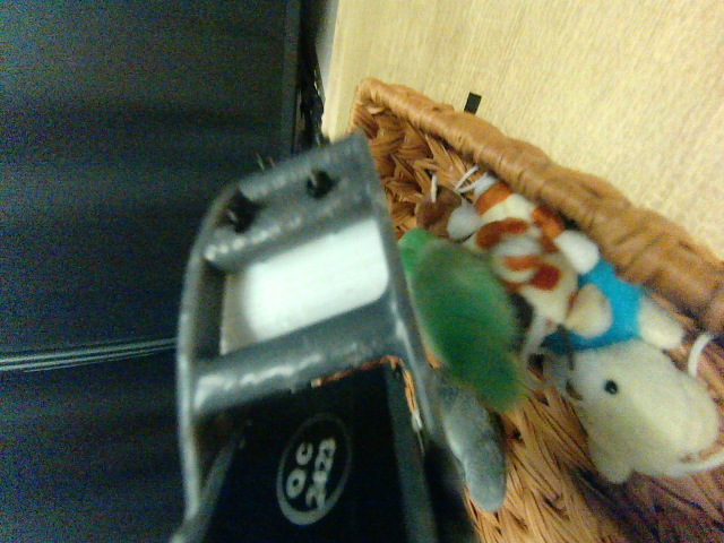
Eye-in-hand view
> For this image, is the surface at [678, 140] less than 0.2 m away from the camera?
Yes.
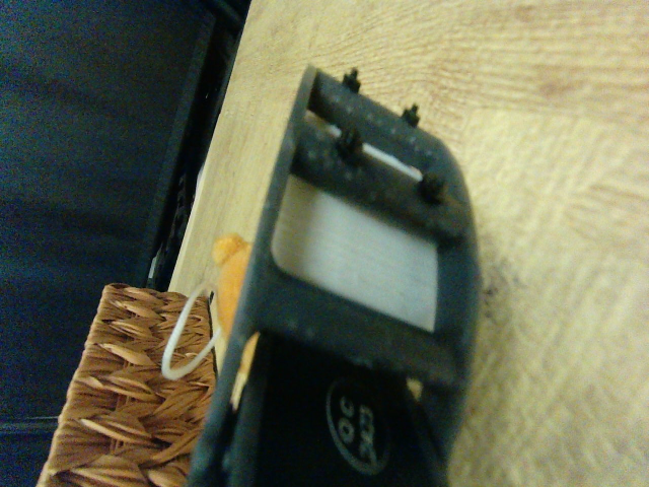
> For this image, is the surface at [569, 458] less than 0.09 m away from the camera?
Yes.
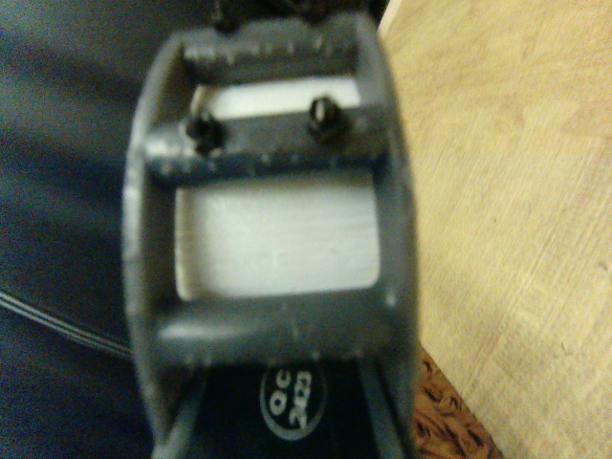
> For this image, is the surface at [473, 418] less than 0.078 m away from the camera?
No.
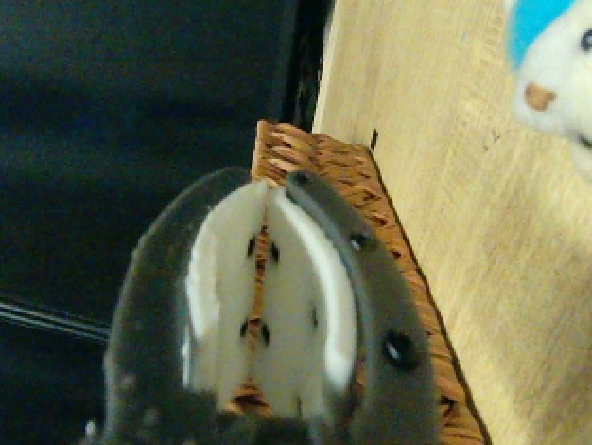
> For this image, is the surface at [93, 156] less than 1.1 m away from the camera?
Yes.
